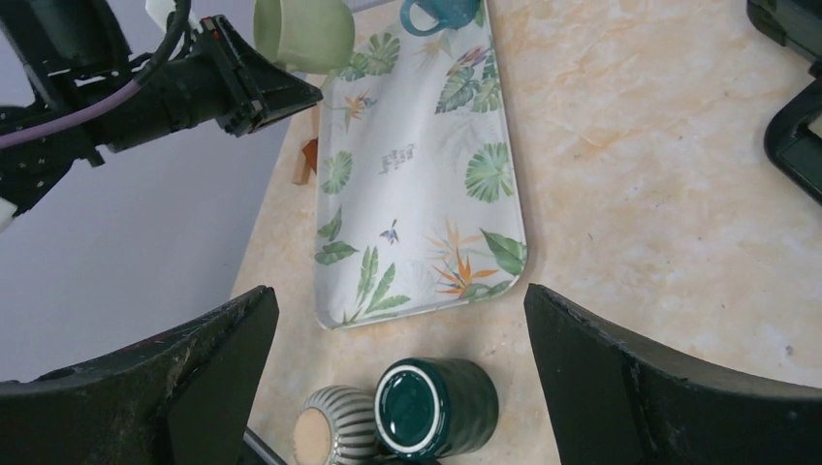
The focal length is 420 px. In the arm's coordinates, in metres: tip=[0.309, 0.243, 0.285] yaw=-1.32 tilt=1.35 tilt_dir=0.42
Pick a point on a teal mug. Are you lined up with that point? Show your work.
Teal mug: at (435, 399)
Where the gripper would land, going straight down: (604, 367)
Gap right in the picture ≈ -0.114 m
Gap up in the picture ≈ -0.025 m
Picture right, in the arm's axes = (cos(yaw), sin(yaw)) = (cos(-1.32), sin(-1.32)) = (0.248, -0.969)
Picture up, in the arm's axes = (-sin(yaw), cos(yaw)) = (0.969, 0.248)
Move = gap right × picture right + gap up × picture up = -0.114 × (0.248, -0.969) + (-0.025) × (0.969, 0.248) = (-0.052, 0.104) m
Target = tip + move = (0.309, 0.243) + (-0.052, 0.104) = (0.257, 0.347) m
Distance to move = √((-0.052)² + 0.104²) = 0.116 m
Lined up (within 0.02 m)? 0.116 ≥ 0.02, so no
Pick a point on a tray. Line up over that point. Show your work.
Tray: at (424, 249)
Where the gripper would land, going straight down: (604, 367)
Gap right in the picture ≈ -0.173 m
Gap up in the picture ≈ 0.144 m
Picture right, in the arm's axes = (cos(yaw), sin(yaw)) = (cos(-1.32), sin(-1.32)) = (0.248, -0.969)
Picture up, in the arm's axes = (-sin(yaw), cos(yaw)) = (0.969, 0.248)
Move = gap right × picture right + gap up × picture up = -0.173 × (0.248, -0.969) + 0.144 × (0.969, 0.248) = (0.097, 0.203) m
Target = tip + move = (0.309, 0.243) + (0.097, 0.203) = (0.406, 0.446) m
Distance to move = √(0.097² + 0.203²) = 0.225 m
Lined up before moving (within 0.02 m)? 0.225 ≥ 0.02, so no
